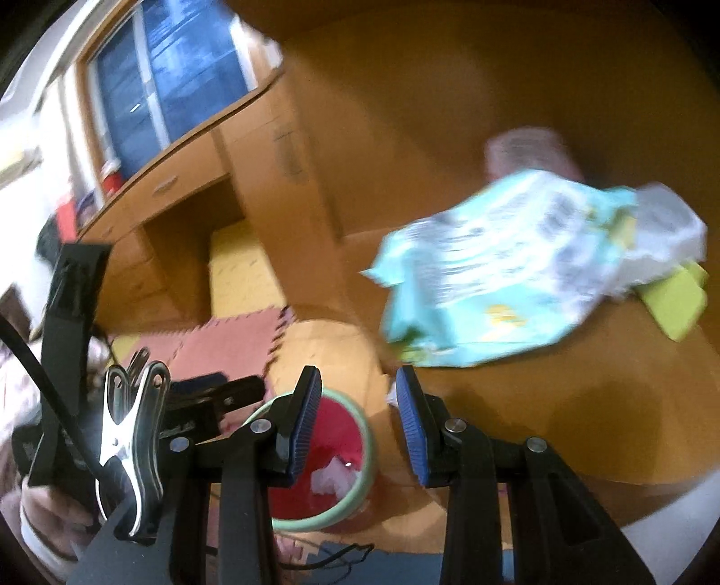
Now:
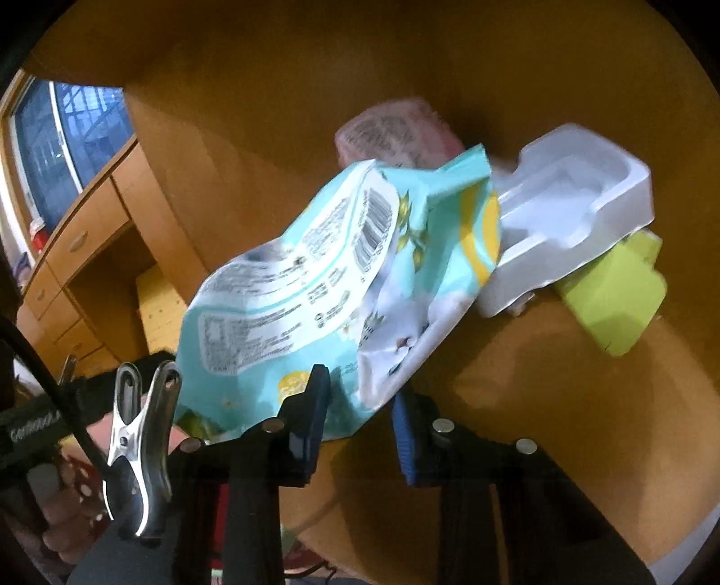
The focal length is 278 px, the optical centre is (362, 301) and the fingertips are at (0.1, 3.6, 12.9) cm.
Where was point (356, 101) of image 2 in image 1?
[496, 117]
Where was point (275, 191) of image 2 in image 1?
[423, 174]
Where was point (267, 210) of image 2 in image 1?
[412, 188]
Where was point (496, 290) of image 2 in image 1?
[620, 276]
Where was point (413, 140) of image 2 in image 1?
[550, 162]
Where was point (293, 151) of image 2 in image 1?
[444, 145]
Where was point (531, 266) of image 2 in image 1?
[638, 269]
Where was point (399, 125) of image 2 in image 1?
[539, 148]
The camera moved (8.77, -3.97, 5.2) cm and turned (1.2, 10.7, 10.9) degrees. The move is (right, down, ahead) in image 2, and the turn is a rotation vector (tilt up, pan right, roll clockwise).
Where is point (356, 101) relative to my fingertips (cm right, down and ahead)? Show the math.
Match in image 1: (496, 117)
Lens distortion: too large to triangulate
Estimated depth ≈ 23.6 cm
Right of the camera ≈ -0.6 cm
Down from the camera ≈ -21.0 cm
From the fingertips = (right, down, depth) − fingertips = (-0.6, -21.0, 23.6) − (0.1, 3.6, 12.9) = (-0.7, -24.6, 10.7) cm
Is that point where the fingertips would close? no
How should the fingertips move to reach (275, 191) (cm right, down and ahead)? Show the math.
Match in image 1: (423, 174)
Lens distortion: too large to triangulate
Estimated depth ≈ 29.0 cm
Right of the camera ≈ -10.0 cm
Down from the camera ≈ -12.7 cm
From the fingertips = (right, down, depth) − fingertips = (-10.0, -12.7, 29.0) − (0.1, 3.6, 12.9) = (-10.1, -16.3, 16.1) cm
Is that point where the fingertips would close? no
